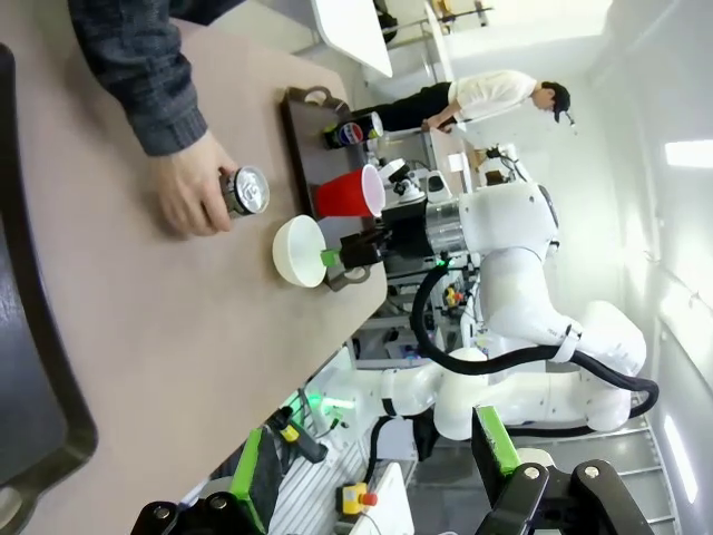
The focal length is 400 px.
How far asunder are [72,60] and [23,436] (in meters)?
0.37

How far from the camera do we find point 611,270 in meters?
3.92

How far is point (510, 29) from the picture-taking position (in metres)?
3.19

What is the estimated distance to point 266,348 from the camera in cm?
58.1

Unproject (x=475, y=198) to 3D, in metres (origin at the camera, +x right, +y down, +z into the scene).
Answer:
(0.163, -0.102, 0.533)

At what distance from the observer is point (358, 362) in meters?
2.91

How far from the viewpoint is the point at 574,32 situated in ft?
9.88

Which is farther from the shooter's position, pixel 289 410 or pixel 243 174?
pixel 289 410

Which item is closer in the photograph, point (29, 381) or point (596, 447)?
point (29, 381)

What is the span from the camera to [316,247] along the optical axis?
655 mm

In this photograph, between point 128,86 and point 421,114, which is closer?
point 128,86

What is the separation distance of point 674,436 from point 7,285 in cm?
418.1

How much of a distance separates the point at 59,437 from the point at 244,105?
0.53 m

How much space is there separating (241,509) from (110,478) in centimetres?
34.1

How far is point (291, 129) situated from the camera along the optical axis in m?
0.67

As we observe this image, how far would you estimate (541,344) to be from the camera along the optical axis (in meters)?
0.51

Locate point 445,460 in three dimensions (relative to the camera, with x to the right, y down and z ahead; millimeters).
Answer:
(823, 1730, 3414)
